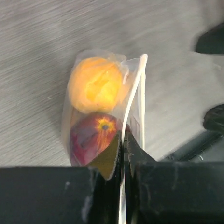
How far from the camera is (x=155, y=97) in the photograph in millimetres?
295

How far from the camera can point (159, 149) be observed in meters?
0.314

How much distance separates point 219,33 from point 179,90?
18.1 centimetres

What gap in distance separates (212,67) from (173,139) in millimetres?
143

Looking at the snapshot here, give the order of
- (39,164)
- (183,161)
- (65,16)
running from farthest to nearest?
(183,161)
(39,164)
(65,16)

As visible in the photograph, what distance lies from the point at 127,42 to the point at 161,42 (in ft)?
0.178

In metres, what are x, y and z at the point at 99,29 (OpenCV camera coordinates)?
(-0.016, -0.110, 0.253)

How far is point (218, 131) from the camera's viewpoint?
3.87 inches

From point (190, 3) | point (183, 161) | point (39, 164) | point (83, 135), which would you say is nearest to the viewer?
point (83, 135)

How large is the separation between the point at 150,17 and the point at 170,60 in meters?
0.069

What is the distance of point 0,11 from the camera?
22.0 cm

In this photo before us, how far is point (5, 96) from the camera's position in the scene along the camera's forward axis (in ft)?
0.776

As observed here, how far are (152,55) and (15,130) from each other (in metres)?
0.214

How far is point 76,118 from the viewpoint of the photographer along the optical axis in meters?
0.209

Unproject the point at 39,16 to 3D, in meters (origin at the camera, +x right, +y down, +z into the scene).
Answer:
(-0.085, -0.113, 0.231)

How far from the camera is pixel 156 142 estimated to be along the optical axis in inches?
12.22

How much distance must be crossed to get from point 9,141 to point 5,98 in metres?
0.054

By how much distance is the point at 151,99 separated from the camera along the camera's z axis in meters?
0.293

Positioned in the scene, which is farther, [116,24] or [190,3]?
[190,3]

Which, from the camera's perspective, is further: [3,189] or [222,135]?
[222,135]

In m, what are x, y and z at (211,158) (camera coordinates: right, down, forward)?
(0.195, 0.091, 0.353)

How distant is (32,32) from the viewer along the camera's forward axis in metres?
0.232
